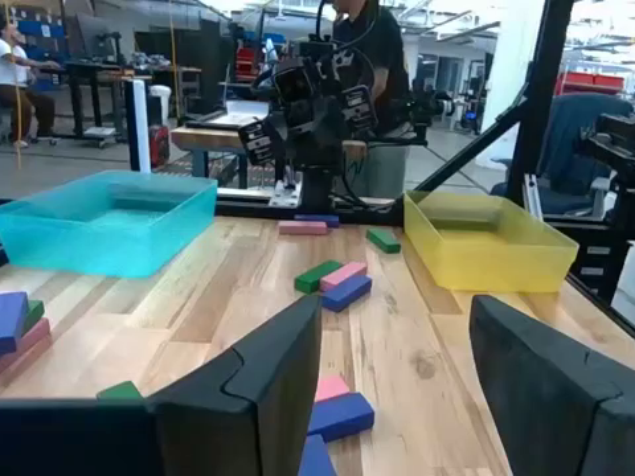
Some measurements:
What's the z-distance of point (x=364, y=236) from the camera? Around 70.5 cm
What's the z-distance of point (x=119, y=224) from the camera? Around 68.9 cm
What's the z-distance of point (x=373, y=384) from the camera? Around 36.1 cm
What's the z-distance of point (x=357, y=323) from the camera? Around 45.3 cm
